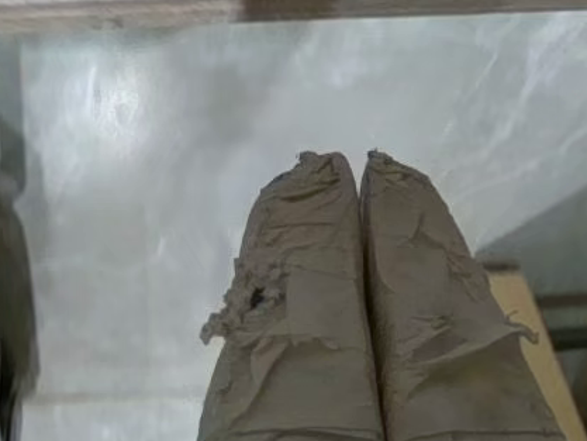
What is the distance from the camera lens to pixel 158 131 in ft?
2.226

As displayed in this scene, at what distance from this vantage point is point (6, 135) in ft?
2.208

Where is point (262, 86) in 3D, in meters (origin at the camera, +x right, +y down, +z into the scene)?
(-0.024, -0.097, 0.661)

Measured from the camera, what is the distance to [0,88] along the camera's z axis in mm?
646

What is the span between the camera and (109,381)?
85.6 centimetres

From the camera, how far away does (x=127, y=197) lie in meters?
0.719

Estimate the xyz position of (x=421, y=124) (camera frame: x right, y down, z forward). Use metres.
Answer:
(0.095, -0.072, 0.692)

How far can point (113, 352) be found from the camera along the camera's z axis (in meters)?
0.834

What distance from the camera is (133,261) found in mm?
762

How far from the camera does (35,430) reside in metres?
0.890

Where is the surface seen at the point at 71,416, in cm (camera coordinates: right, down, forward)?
(-22.0, 19.2, 88.2)

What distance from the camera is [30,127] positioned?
0.669 m

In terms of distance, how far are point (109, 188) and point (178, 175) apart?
56 millimetres
